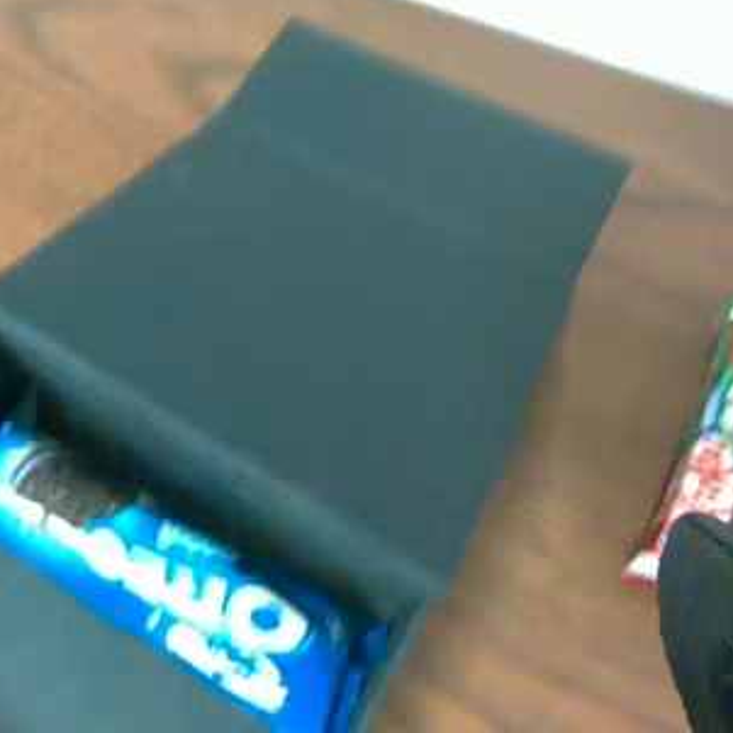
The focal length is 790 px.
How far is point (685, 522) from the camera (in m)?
0.091
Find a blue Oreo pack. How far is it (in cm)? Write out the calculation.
Location: (266, 639)
Edges: (127, 629), (185, 527)
Span in the image = sqrt((185 - 127)**2 + (629 - 527)**2) = 117 px
True span ~ 4.2 cm
Depth = focal length * true span / span in the image = 790 * 4.2 / 117 = 28.4 cm
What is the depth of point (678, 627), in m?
0.092
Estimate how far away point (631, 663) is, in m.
0.310
